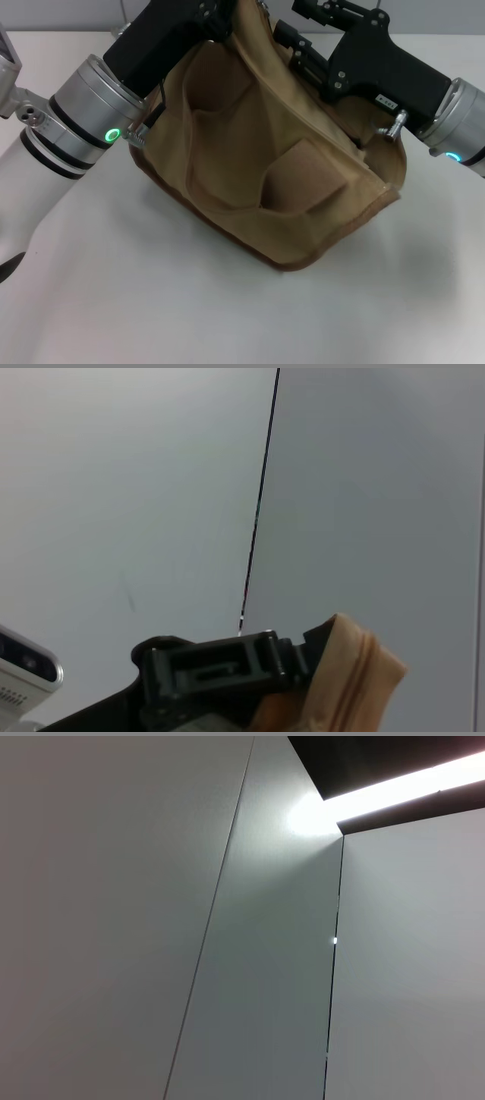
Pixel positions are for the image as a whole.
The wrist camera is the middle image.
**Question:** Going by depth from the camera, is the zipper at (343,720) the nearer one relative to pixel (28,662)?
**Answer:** yes

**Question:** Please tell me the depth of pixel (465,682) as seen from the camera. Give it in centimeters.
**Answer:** Pixel (465,682) sits about 54.5 centimeters away.

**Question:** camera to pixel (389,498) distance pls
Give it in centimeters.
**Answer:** About 69.8 centimeters from the camera.

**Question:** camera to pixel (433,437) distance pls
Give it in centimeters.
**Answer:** It's about 66.5 centimeters away.

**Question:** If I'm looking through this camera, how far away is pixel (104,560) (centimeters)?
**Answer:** Estimated at 81.7 centimeters.

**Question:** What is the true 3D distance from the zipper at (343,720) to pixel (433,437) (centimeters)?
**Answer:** 53.4 centimeters or so.

